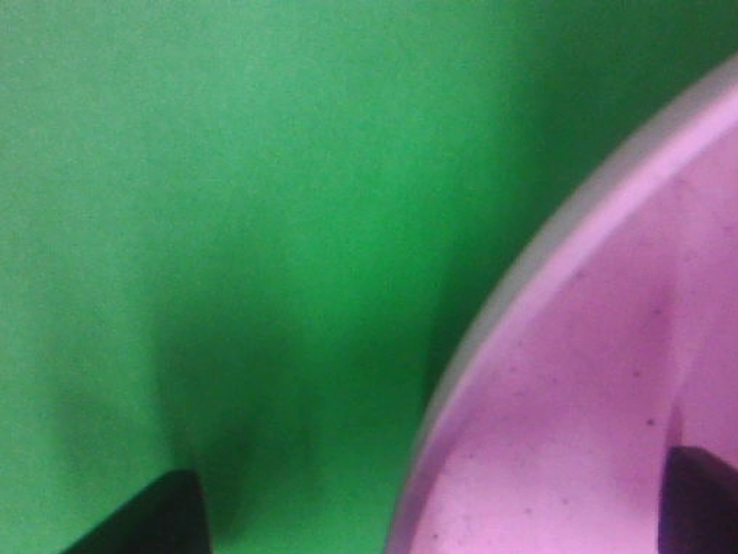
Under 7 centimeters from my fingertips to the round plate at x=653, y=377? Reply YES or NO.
YES.
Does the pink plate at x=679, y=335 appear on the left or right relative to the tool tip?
Right.
